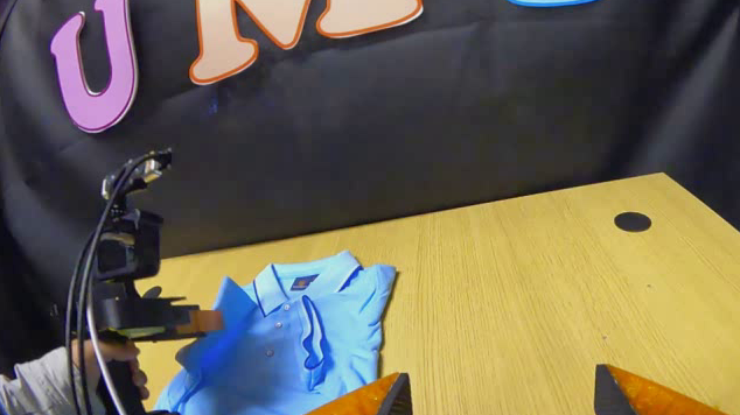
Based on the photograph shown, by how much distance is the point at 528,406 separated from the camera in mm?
254

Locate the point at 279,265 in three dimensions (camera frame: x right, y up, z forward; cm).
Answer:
(-15.2, -10.1, 58.9)

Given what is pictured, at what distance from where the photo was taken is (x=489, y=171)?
22.44 inches

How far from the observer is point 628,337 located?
0.27 m

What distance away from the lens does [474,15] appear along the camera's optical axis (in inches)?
17.64

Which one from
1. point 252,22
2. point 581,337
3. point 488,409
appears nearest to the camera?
point 488,409

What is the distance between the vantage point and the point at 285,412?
0.33 meters

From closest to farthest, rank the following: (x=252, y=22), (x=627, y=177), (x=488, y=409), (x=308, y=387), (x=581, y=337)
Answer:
(x=488, y=409) → (x=581, y=337) → (x=308, y=387) → (x=252, y=22) → (x=627, y=177)

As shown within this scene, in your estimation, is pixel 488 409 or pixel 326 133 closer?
pixel 488 409

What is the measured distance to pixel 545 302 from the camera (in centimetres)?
35.9

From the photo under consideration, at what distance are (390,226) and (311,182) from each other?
157 millimetres

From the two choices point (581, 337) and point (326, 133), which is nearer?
point (581, 337)

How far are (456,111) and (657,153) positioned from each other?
0.38 m

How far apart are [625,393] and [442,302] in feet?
1.09

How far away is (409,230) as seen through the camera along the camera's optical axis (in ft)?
1.95

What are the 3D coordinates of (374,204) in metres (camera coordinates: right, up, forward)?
(0.006, 0.005, 0.624)

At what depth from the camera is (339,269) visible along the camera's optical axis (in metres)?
0.52

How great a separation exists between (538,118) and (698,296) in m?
0.37

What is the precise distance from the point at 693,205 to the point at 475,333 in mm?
412

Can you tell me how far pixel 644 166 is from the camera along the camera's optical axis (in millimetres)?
526

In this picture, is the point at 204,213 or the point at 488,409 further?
the point at 204,213

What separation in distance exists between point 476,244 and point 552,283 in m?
0.14

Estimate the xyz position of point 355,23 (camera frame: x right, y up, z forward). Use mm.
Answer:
(-42, 290, 472)
